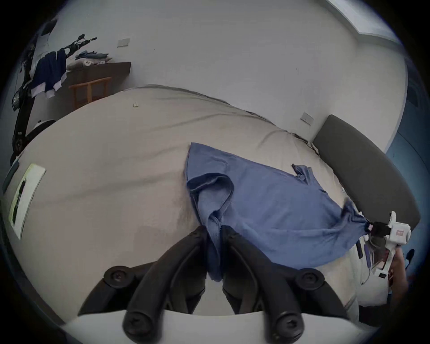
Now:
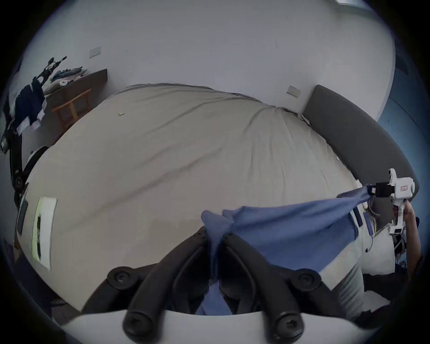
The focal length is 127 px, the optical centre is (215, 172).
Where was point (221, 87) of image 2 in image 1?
[237, 103]
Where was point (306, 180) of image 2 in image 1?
hidden
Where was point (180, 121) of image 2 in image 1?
[192, 125]
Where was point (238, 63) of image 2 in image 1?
[258, 83]
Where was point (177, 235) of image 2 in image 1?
[167, 244]
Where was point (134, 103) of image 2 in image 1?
[149, 99]
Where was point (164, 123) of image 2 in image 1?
[175, 123]
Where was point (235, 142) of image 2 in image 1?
[246, 156]
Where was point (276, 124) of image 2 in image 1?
[287, 147]
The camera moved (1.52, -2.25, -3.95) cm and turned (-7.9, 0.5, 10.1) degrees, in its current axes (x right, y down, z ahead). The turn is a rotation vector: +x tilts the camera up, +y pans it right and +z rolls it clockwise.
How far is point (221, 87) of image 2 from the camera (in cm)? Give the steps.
Match in image 1: (237, 103)
Lens distortion: too large to triangulate
Estimated depth: about 105.7 cm
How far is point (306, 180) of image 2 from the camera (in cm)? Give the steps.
Match in image 1: hidden, so can't triangulate
Estimated depth: about 42.4 cm
